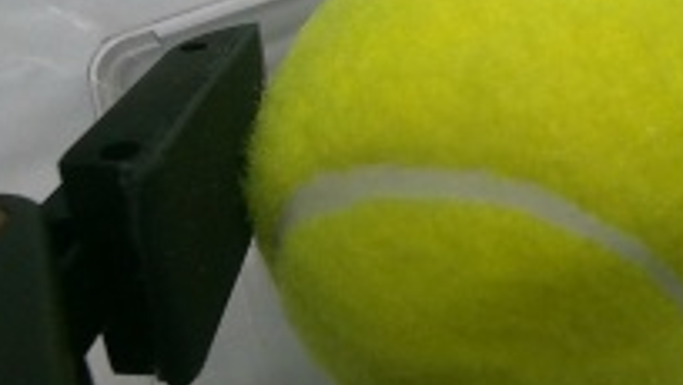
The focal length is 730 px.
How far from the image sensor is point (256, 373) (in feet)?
0.431

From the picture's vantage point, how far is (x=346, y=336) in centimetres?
8.3

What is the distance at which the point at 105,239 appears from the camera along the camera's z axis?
0.081 meters

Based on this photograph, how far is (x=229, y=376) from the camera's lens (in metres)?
0.133

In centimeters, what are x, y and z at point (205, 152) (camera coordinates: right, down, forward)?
(-1.6, -0.5, 9.0)

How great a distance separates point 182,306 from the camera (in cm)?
8.5

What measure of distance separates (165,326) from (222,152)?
0.022 meters

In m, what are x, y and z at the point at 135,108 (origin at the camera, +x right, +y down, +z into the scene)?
(-0.023, -0.010, 0.089)

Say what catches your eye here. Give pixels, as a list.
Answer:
- ball (540, 189)

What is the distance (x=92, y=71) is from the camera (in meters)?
0.148

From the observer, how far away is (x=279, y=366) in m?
0.131

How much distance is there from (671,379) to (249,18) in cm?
9.8

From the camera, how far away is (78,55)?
149 mm
